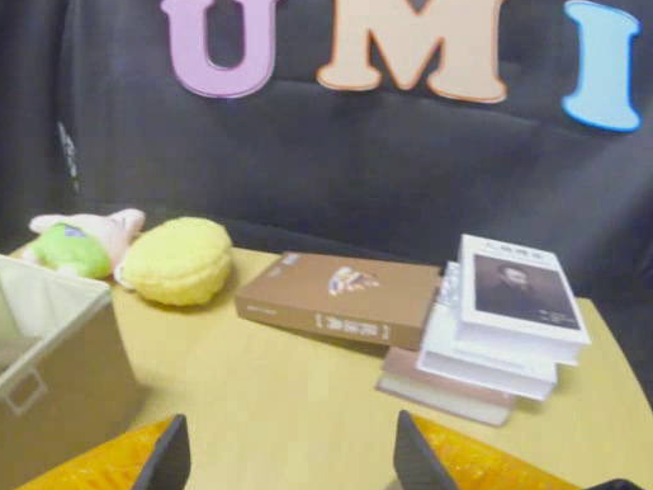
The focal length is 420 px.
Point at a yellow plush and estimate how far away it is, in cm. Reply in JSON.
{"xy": [171, 269], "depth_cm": 56.3}
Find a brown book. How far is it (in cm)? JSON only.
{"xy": [323, 295], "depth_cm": 55.2}
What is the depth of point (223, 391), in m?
0.46
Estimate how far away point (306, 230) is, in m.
0.93
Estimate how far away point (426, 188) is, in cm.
79.6
